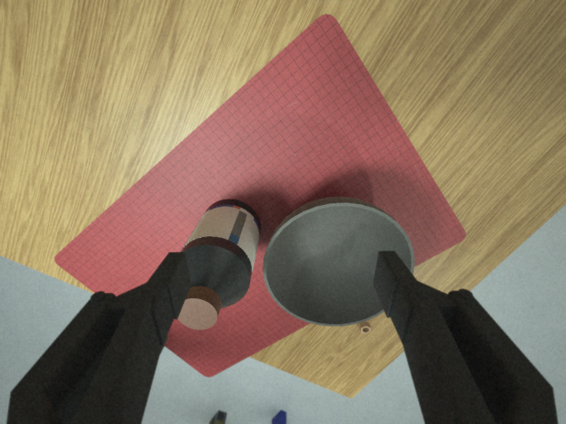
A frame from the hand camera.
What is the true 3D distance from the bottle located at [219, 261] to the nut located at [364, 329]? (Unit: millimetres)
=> 256
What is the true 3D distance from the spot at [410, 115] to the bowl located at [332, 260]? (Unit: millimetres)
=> 173
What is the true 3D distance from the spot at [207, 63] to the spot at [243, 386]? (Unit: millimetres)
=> 1491
